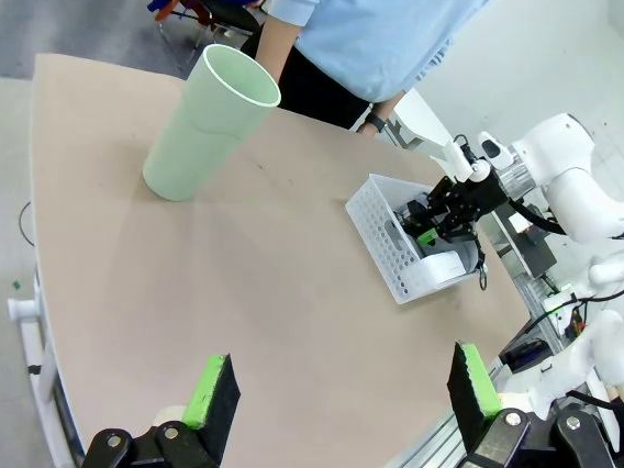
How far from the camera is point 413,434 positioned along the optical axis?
458mm

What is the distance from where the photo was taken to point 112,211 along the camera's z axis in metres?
0.36

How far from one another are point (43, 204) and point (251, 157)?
31.7 cm

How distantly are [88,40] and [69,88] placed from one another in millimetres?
1772

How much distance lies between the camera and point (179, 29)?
7.662 feet

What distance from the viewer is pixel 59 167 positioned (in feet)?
1.13

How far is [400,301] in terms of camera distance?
60.1 centimetres

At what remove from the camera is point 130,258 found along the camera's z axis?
1.148 ft

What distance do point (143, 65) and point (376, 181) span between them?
180.3 cm

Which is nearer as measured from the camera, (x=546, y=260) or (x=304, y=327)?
(x=304, y=327)

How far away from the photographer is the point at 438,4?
2.305 ft

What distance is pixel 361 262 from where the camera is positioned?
0.60 m

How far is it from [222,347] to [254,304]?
0.230 feet

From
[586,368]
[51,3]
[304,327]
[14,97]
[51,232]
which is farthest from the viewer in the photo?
[51,3]

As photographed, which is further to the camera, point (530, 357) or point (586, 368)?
point (530, 357)

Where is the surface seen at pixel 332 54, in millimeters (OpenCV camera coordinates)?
(42, -378, 780)

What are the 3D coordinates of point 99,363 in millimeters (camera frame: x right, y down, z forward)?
(-170, 103, 276)

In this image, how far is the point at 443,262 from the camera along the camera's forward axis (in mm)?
627

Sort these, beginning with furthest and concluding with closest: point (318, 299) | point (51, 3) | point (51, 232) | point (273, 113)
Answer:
point (51, 3), point (273, 113), point (318, 299), point (51, 232)

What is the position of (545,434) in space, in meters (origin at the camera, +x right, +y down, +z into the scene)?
(0.065, 0.056, 0.088)

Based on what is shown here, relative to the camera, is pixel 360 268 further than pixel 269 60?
No

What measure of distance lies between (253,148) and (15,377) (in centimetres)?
90.6

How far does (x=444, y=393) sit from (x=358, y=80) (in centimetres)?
64.9
